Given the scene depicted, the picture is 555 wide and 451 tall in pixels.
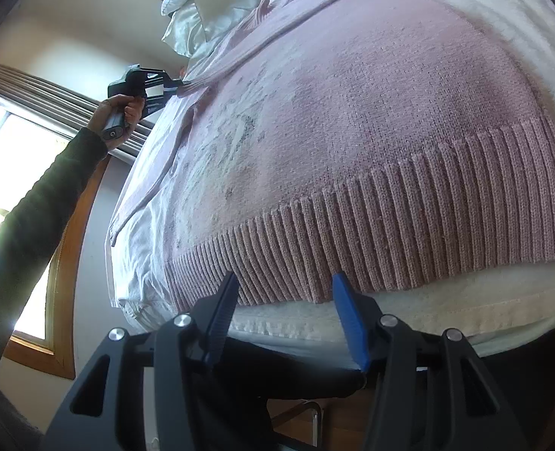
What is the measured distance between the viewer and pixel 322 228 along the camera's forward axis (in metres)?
0.15

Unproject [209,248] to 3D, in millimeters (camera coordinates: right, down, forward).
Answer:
(-70, 23, 231)

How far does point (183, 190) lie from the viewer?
0.32 meters

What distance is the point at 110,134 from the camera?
298mm

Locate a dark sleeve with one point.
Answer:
(39,207)

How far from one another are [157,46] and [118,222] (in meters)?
2.05

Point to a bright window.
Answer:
[16,161]

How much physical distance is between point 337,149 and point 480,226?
101mm

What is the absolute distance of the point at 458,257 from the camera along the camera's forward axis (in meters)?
0.10

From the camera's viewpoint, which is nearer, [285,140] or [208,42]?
[285,140]

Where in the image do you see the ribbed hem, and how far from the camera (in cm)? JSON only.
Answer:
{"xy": [397, 222], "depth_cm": 11.7}

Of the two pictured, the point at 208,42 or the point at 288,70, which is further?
the point at 208,42

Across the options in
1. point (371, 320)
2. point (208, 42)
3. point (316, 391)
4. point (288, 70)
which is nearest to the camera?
point (371, 320)

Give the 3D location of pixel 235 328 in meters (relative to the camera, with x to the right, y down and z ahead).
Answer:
(-0.051, 0.123, 0.254)

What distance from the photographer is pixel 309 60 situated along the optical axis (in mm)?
187

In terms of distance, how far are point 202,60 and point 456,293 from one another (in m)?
1.21

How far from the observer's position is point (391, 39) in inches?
4.64

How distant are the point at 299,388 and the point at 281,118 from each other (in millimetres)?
470

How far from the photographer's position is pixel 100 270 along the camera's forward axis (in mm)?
1056

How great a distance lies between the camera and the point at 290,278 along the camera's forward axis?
6.84 inches
